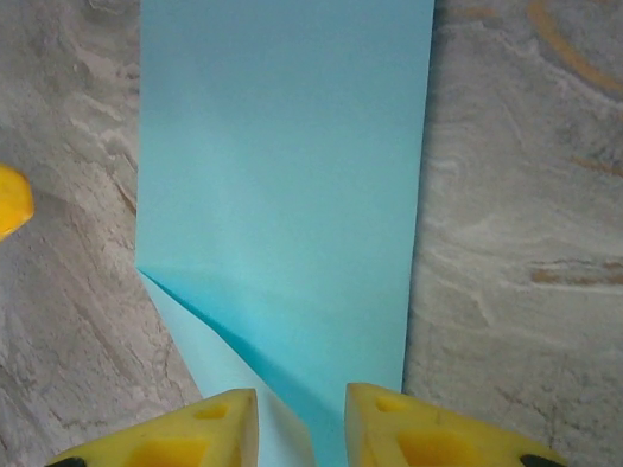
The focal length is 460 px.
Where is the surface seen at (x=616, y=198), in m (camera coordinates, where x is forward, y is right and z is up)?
(0.081, 0.053, 0.006)

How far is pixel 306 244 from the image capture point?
118 mm

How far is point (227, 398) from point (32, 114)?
0.168m

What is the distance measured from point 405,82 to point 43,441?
0.230 metres

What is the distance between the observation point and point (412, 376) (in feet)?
0.346

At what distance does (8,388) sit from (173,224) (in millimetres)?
164

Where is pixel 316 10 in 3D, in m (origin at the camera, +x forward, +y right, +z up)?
(0.110, 0.001, 0.053)

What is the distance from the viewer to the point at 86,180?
0.565 ft

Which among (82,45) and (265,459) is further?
(82,45)

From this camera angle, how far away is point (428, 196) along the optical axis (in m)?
0.099

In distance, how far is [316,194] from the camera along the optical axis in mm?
115

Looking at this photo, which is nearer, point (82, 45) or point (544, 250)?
point (544, 250)

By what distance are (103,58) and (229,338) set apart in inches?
4.18

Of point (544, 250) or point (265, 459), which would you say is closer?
point (544, 250)

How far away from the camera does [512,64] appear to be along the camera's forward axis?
0.288 ft

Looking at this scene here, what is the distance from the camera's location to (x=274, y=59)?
11.8cm

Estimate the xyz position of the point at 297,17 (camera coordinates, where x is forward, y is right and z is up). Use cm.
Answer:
(11.3, -0.4, 5.3)

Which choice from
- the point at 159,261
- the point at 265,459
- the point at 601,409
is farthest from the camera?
the point at 159,261

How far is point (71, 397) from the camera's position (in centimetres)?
19.6

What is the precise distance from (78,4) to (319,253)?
132 mm

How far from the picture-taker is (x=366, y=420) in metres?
0.075

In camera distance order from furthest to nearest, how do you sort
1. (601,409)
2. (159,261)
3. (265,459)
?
(159,261) → (265,459) → (601,409)

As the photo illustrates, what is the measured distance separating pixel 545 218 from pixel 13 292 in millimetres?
231
